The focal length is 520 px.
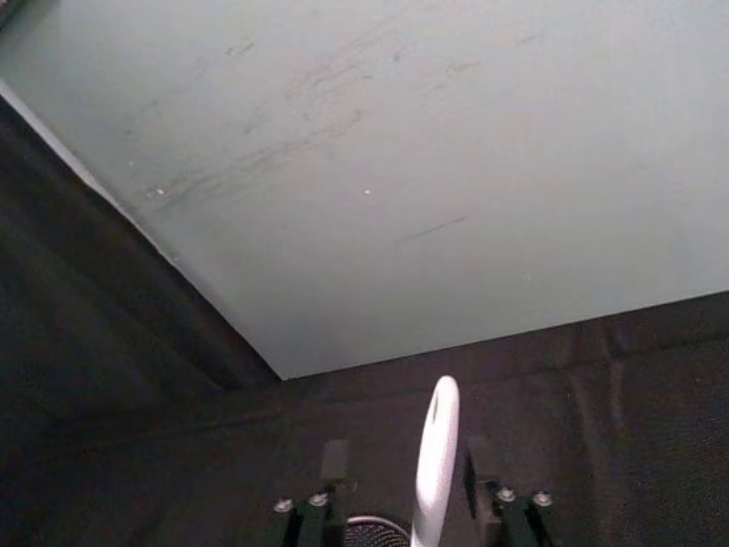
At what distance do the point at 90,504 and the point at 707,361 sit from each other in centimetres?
61.3

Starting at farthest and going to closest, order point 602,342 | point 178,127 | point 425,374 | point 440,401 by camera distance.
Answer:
point 178,127, point 425,374, point 602,342, point 440,401

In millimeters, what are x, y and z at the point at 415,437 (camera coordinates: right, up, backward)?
(38, -123, -388)

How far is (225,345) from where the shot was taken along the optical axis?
3.217 ft

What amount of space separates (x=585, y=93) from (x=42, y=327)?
0.866m

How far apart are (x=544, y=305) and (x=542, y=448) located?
0.479 meters

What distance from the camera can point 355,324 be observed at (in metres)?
0.918

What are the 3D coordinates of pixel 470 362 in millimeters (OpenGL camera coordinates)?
(85, -71, -413)

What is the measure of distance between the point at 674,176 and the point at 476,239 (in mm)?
254

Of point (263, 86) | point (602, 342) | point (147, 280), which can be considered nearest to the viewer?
point (602, 342)

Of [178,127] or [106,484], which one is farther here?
[178,127]

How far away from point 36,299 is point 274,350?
1.369 ft

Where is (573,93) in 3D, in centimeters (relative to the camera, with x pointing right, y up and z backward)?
(23.4, 20.2, -57.3)

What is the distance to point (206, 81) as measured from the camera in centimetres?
69.0

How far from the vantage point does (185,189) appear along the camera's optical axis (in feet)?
2.710

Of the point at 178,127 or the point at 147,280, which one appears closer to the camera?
the point at 178,127

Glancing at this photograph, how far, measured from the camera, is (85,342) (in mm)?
885

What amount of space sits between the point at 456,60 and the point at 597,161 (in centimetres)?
20.8

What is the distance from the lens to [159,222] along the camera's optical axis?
89.6 cm

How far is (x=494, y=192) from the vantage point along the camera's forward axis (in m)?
0.678

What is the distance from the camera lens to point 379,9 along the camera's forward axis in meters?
0.573

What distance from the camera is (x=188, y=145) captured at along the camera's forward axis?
0.768m

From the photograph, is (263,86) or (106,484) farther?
(263,86)
